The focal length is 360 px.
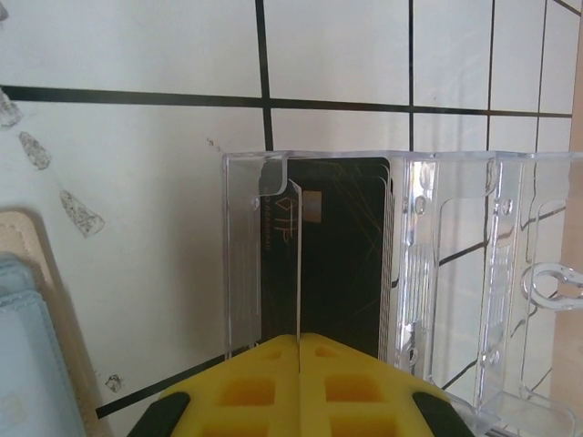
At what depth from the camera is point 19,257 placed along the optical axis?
3.76 inches

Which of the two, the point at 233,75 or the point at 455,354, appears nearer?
the point at 233,75

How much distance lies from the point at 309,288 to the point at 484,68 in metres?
0.238

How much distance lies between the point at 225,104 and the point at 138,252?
61mm

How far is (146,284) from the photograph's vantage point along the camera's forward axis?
12.1cm

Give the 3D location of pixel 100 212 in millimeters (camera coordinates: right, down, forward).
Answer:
(-59, -3, 110)

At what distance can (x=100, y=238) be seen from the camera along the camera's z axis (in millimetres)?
111

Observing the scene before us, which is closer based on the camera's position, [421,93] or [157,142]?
[157,142]

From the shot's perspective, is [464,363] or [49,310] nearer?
[49,310]

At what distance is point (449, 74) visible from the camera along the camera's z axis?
0.223 m

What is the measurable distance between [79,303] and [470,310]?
0.267m

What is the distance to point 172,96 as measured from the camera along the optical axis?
120mm

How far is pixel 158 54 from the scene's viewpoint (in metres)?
0.116

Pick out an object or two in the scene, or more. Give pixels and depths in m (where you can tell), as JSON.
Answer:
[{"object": "thin pale credit card", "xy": [298, 264], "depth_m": 0.097}, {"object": "gold chip", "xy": [312, 207], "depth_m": 0.095}, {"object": "clear box", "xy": [401, 274]}]

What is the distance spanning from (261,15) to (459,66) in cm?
15.3

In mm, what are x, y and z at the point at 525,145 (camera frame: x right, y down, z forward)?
(204, -67, 310)

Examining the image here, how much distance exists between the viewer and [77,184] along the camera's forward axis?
0.346ft

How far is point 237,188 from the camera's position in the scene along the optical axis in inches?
5.24
